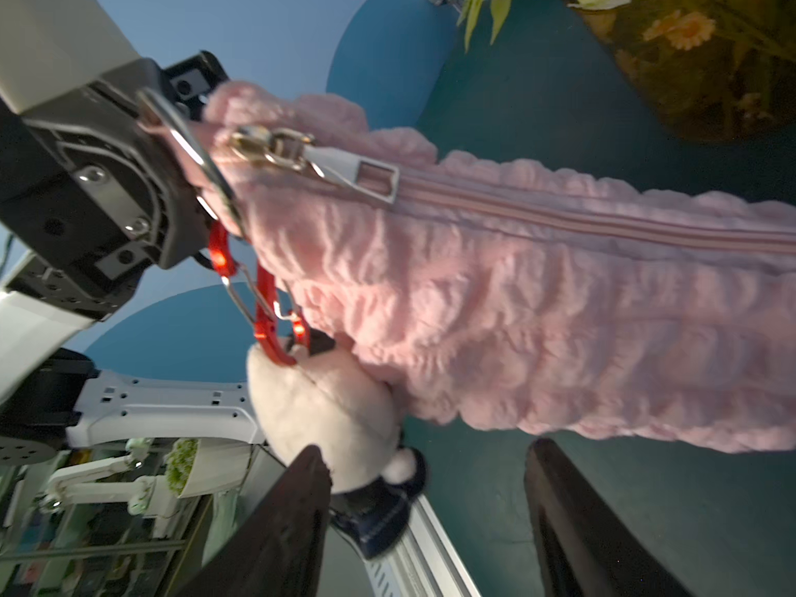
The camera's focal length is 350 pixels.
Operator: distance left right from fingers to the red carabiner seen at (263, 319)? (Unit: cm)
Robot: 5.7 cm left
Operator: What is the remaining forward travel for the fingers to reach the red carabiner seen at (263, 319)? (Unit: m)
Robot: 0.042 m
